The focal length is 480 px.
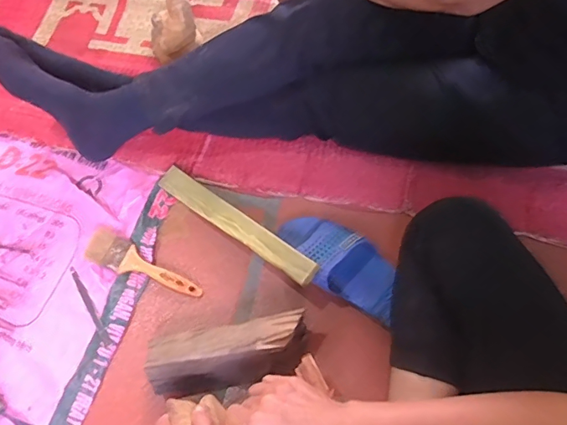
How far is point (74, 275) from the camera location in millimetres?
684

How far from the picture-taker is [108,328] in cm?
64.3

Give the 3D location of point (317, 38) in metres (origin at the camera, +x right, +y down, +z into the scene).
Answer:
(0.047, -0.237, 0.650)

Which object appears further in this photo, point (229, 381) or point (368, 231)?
point (368, 231)

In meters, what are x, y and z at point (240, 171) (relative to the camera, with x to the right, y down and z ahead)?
(-0.067, -0.064, 0.754)

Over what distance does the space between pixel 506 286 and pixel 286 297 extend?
0.906 feet

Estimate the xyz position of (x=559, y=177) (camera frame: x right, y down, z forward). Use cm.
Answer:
(39.9, -5.0, 69.4)

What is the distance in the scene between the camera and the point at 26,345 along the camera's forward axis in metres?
0.639

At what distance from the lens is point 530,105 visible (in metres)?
0.597

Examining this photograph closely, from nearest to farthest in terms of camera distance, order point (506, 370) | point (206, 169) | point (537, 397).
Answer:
point (537, 397) → point (506, 370) → point (206, 169)

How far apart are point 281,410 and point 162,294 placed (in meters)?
0.271

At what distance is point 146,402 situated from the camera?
1.947ft

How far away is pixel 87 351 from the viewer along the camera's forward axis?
627mm

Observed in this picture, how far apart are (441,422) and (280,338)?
20.4 cm

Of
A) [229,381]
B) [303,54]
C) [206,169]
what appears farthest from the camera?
[206,169]

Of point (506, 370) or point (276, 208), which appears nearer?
point (506, 370)

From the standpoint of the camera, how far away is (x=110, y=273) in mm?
677

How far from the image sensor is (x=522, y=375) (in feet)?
1.604

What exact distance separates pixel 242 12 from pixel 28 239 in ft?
1.814

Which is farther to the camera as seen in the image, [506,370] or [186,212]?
[186,212]

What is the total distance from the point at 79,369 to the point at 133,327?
3.24 inches

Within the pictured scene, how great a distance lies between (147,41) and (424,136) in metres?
0.544

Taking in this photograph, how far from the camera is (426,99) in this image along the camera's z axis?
641 millimetres
